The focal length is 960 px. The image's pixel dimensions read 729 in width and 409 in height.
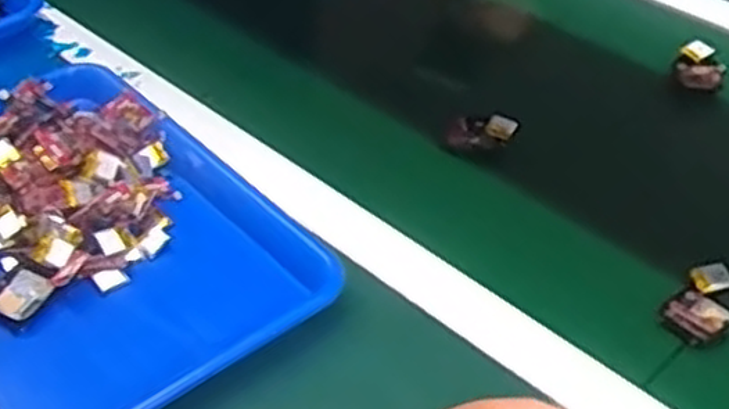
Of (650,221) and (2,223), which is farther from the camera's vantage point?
(650,221)

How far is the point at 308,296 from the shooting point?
570 mm

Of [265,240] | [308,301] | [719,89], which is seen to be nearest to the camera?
[308,301]

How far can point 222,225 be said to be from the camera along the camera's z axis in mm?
645

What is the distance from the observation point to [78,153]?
0.620 m

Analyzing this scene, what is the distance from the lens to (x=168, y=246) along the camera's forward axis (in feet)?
2.072

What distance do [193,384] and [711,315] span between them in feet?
1.021

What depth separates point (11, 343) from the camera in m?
0.567

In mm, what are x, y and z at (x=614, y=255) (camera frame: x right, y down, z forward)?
(162, 33, 637)

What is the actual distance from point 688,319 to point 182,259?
31.8 cm

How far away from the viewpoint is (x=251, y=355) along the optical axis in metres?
0.535

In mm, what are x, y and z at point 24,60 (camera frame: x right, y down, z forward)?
(-282, -120, 784)

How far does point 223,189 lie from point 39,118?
0.134 metres

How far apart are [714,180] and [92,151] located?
53.4cm

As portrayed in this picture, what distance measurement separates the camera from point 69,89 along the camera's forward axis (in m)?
0.728

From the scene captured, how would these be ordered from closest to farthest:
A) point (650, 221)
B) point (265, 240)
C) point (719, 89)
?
point (265, 240)
point (719, 89)
point (650, 221)

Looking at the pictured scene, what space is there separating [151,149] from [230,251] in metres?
0.109

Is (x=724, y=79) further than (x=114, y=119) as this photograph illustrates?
Yes

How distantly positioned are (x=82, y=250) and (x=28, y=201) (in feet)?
0.148

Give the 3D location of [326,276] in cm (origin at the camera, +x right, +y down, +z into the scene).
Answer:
(-2.3, 4.3, 57.8)

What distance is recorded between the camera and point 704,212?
2.944ft

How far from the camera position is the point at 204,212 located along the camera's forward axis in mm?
657

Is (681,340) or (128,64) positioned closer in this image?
(681,340)
